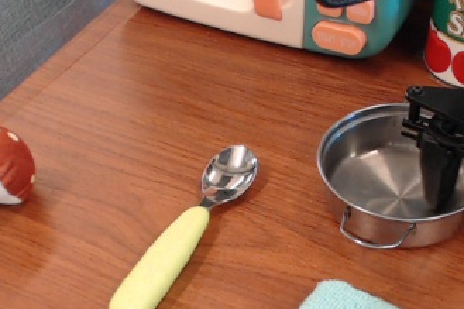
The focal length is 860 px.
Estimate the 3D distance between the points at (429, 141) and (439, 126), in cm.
1.0
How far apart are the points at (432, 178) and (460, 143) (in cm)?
2.6
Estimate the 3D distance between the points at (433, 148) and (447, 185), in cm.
4.1
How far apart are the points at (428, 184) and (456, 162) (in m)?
0.025
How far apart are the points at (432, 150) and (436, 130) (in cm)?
1.1
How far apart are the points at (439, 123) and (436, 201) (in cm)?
4.9
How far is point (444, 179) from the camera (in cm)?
48.7
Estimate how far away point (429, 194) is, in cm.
48.8
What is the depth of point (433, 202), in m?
0.491
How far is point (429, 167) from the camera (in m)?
0.474
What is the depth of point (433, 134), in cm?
46.0
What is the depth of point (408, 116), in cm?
47.6
